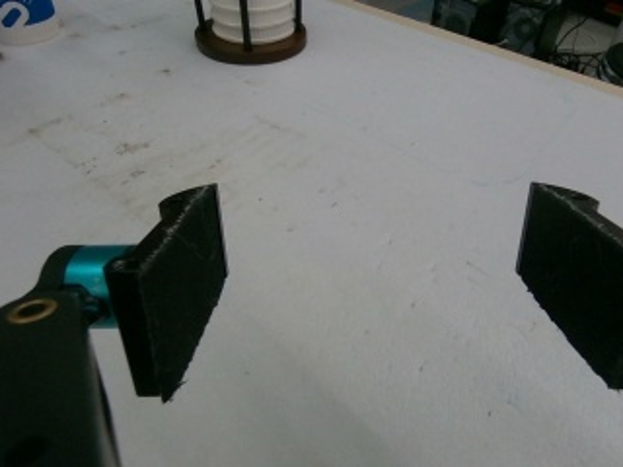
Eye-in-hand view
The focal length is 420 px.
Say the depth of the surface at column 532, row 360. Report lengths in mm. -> ~183 mm.
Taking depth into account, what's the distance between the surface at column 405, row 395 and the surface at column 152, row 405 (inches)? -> ~4.0 in.
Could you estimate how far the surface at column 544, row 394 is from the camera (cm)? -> ~17.2 cm.
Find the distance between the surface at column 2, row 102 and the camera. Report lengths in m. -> ~0.338 m.
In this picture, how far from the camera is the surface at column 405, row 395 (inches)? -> ~6.8 in.
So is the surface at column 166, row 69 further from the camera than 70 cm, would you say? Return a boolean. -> False
